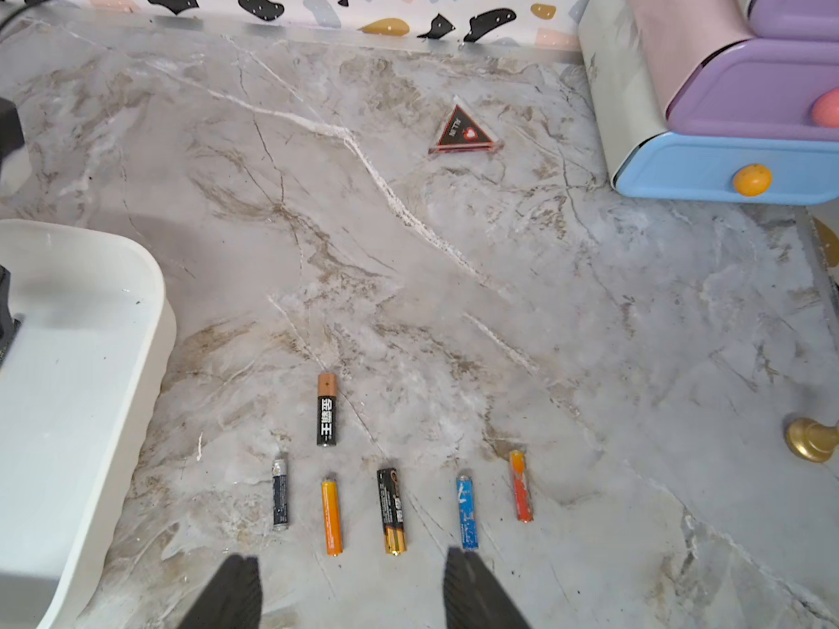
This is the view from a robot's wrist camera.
### Along the line the hand is pointing, how far ahead of the fingertips does the small brass knob lie?
A: 39.0 centimetres
B: 19.2 centimetres
C: 79.5 centimetres
D: 9.4 centimetres
B

### Tell me whether the small brass knob is left or right of the end effector.
A: left
B: right
B

